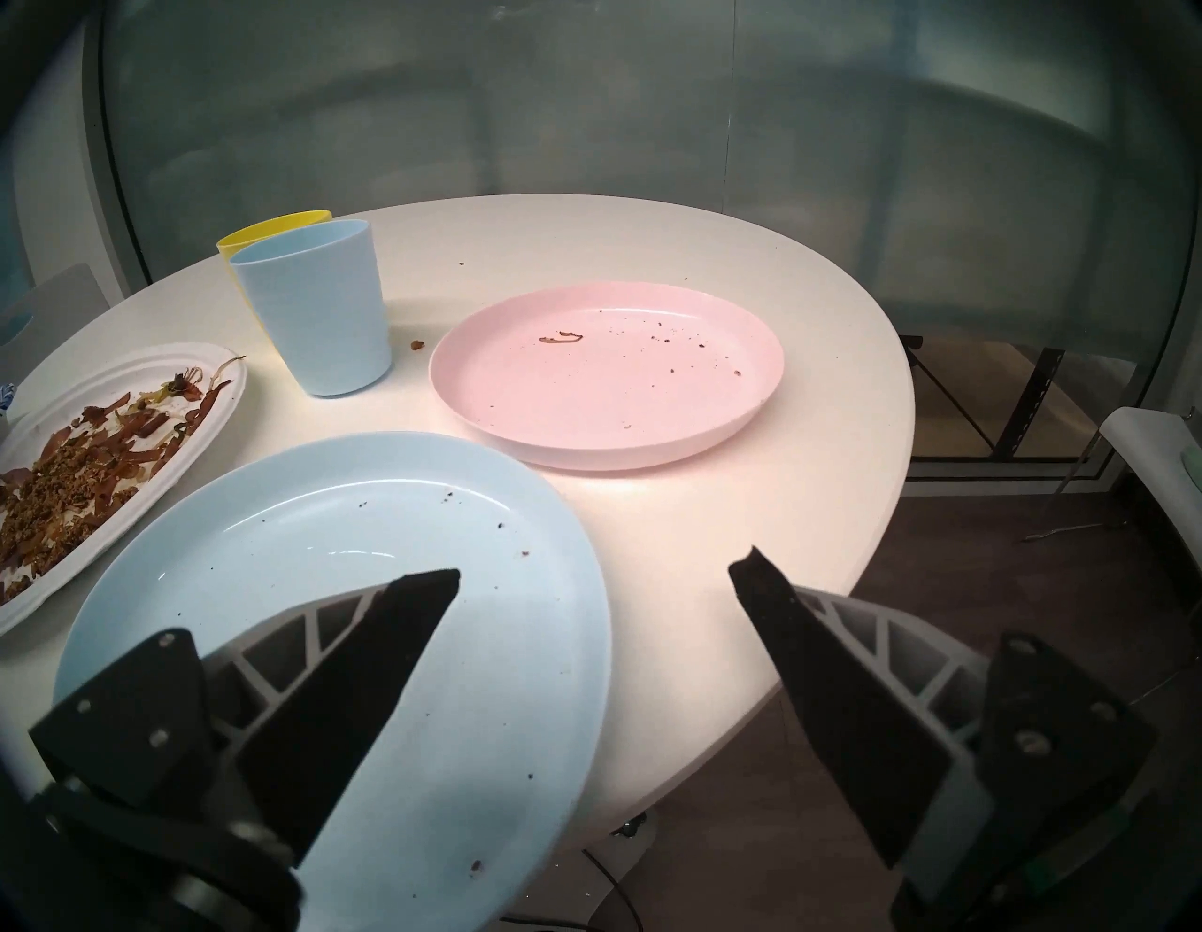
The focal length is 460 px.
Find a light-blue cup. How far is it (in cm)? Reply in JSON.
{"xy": [311, 279], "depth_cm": 20.3}
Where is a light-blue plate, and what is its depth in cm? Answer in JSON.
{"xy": [473, 774], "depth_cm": 10.6}
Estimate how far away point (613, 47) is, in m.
0.644
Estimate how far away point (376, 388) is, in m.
0.258
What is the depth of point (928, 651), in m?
0.066
